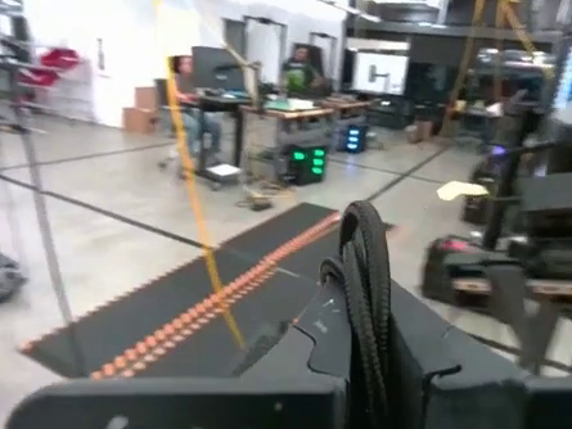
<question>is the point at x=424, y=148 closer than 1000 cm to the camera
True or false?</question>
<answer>True.</answer>
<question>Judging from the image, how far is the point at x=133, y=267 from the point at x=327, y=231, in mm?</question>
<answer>1641 mm.</answer>
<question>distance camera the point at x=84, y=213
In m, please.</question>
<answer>3.759 m.</answer>
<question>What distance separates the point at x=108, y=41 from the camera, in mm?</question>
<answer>6195 mm.</answer>
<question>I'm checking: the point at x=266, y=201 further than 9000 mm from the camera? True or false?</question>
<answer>False.</answer>
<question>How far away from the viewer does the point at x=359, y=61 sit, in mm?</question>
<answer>6124 mm.</answer>
